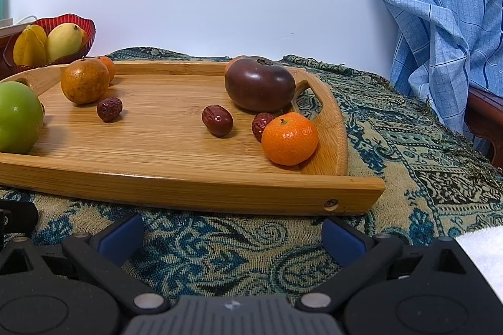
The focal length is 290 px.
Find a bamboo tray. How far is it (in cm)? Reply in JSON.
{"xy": [154, 157], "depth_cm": 19.0}
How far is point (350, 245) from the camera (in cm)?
9.8
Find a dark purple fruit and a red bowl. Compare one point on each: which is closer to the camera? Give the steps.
Dark purple fruit: at (216, 119), depth ≈ 20.9 cm
Red bowl: at (86, 46), depth ≈ 50.2 cm
Comparison: 20.9 < 50.2
Closer: dark purple fruit
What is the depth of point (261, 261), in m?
0.14
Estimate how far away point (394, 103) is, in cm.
37.8
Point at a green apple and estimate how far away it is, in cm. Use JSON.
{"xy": [9, 113], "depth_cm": 15.0}
